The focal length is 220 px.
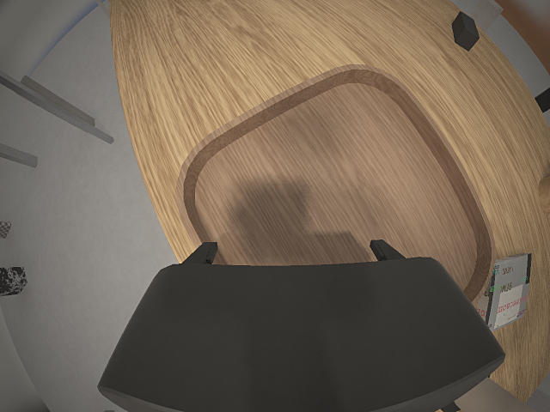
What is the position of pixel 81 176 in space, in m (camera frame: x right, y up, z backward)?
(-1.452, 0.222, -1.227)

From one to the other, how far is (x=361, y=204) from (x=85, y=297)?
6.014 ft

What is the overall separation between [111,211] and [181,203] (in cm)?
137.0

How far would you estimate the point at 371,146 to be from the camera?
202 mm

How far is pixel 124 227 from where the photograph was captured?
3.737ft

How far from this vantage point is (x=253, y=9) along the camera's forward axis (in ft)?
0.804

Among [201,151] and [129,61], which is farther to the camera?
[129,61]

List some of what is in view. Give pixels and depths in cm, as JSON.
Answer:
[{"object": "box", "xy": [505, 290], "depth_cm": 15.0}, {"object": "tray", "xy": [336, 182], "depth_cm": 20.1}]

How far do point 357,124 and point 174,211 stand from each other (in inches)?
8.09

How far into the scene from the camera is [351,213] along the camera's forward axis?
196mm

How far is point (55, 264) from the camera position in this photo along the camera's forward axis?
3.831 ft

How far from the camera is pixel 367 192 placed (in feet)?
0.646

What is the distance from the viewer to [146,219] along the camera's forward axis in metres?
1.131

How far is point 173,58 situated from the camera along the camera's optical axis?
0.243 meters

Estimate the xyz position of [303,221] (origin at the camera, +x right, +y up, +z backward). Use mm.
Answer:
(26, -13, -199)

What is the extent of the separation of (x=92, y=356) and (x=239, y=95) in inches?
81.95

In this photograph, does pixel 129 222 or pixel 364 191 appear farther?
pixel 129 222

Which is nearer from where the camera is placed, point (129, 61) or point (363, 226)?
point (363, 226)
